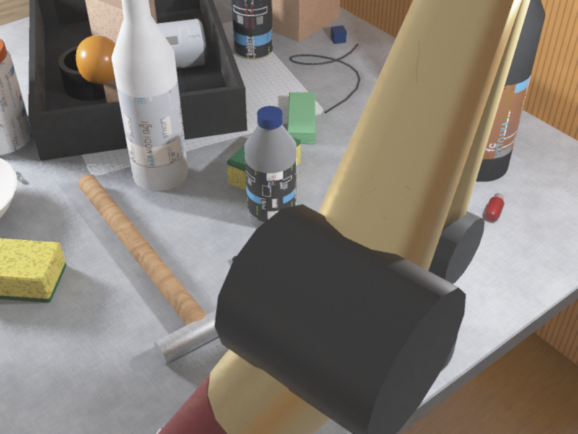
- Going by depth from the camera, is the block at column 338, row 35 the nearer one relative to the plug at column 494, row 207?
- Nope.
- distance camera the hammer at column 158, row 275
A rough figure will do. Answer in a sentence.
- From the viewpoint of this photo, the hammer at column 158, row 275 is 89 cm away.
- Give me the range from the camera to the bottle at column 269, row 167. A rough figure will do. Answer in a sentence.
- The picture puts the bottle at column 269, row 167 at a depth of 91 cm.
